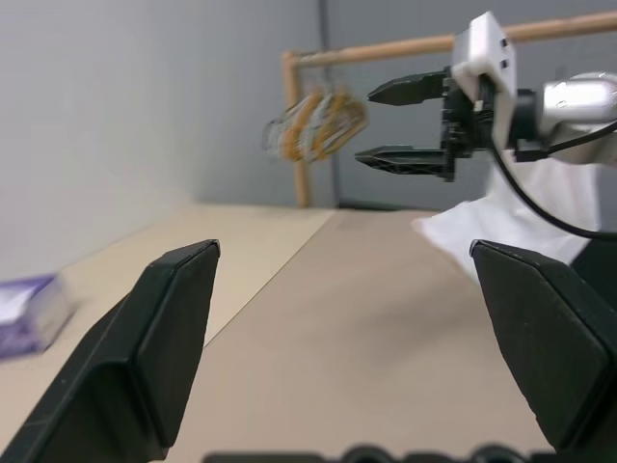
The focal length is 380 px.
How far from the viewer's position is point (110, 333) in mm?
63

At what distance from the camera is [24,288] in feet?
1.464

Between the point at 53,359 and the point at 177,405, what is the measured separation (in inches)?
17.33

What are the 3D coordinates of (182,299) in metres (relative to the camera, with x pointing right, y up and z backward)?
(-0.025, -0.013, -0.075)

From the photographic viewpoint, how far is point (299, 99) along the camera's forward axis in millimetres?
773

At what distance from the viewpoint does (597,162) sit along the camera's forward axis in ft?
1.032

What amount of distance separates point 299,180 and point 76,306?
0.483 m

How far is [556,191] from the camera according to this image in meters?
0.473

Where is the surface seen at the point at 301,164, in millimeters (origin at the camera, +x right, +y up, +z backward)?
(-12, 152, -812)

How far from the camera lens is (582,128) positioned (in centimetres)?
28.6

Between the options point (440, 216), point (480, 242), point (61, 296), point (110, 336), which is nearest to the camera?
point (110, 336)

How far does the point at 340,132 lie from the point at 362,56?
0.152 m

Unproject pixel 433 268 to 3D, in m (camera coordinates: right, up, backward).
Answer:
(0.170, -0.045, -0.507)

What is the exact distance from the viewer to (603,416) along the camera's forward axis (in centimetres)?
6.1

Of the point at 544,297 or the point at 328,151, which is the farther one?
the point at 328,151

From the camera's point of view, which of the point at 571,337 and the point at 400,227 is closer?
the point at 571,337

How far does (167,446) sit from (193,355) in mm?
17

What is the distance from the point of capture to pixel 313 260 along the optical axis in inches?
22.61

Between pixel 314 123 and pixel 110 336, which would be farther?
pixel 314 123

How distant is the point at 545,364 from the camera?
72 mm

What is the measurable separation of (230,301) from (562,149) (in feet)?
1.282

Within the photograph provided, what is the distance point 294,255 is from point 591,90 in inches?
16.75

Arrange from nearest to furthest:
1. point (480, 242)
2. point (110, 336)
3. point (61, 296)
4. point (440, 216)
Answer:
point (110, 336), point (480, 242), point (61, 296), point (440, 216)
